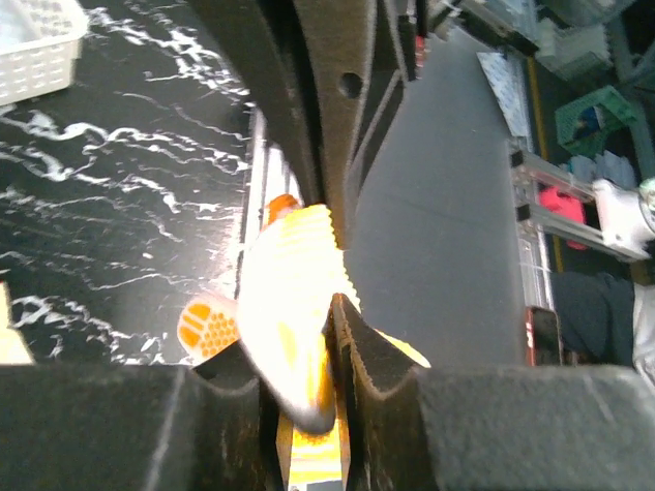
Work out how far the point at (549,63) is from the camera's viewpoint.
2712 mm

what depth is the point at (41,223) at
343 mm

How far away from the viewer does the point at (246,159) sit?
471 mm

